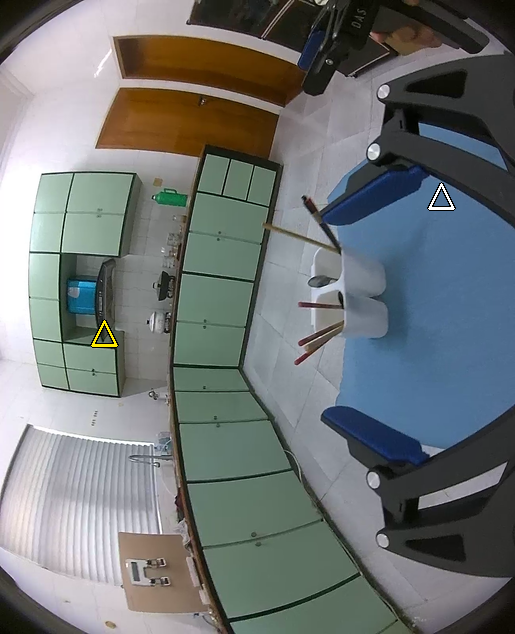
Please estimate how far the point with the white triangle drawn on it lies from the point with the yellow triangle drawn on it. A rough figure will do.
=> ~104 in.
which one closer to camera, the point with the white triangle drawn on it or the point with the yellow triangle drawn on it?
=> The point with the white triangle drawn on it.
